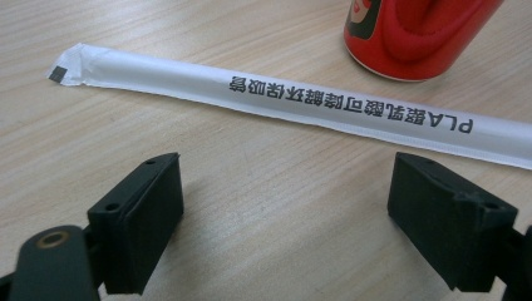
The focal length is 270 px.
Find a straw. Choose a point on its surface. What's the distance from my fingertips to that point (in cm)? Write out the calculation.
Where the fingertips would meet: pixel (289, 168), depth: about 11.4 cm
Straw: pixel (281, 99), depth: about 11.7 cm
Ahead = object depth - fingertip depth = 11.7 - 11.4 = 0.3 cm
Right of the fingertips: about -0.3 cm
Down from the fingertips: about -2.9 cm
Total distance = sqrt(ahead^2 + right^2 + down^2) = sqrt(0.3^2 + (-0.3)^2 + (-2.9)^2) = 2.9 cm
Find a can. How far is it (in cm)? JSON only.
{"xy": [414, 38], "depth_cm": 11.4}
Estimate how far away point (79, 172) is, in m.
0.109
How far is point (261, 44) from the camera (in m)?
0.147
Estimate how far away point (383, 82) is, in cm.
13.5
